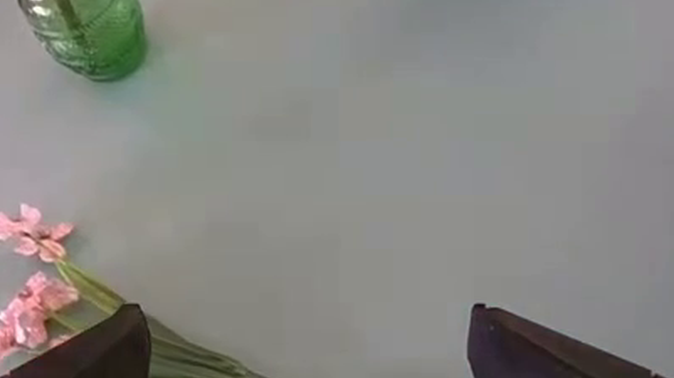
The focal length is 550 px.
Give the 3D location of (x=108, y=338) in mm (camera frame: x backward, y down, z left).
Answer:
(-82, 24, 37)

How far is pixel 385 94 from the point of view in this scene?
1.153ft

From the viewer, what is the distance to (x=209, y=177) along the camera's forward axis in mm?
337

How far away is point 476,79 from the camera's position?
34.9cm

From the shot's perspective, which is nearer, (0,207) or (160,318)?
(160,318)

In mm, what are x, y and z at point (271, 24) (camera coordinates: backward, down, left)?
(-393, -116, 48)

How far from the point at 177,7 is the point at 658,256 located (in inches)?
13.79

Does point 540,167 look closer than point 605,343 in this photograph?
No

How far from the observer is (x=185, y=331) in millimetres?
290

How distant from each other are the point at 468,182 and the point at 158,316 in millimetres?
190

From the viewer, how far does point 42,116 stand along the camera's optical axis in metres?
0.378

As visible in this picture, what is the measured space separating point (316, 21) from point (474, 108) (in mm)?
127

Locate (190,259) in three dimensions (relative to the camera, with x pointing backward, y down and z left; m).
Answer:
(-0.311, 0.041, 0.086)

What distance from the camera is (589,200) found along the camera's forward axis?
11.98 inches

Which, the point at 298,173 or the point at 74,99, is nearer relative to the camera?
the point at 298,173

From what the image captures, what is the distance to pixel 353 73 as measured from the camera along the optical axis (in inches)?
14.29

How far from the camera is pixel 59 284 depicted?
0.286m

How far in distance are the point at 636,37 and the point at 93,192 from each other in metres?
0.345

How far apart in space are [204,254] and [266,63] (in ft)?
0.468

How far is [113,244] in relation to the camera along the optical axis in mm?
321

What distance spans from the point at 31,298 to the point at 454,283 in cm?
23.1

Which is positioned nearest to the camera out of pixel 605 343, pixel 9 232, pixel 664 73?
pixel 605 343

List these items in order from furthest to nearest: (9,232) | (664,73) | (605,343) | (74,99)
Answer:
1. (74,99)
2. (664,73)
3. (9,232)
4. (605,343)
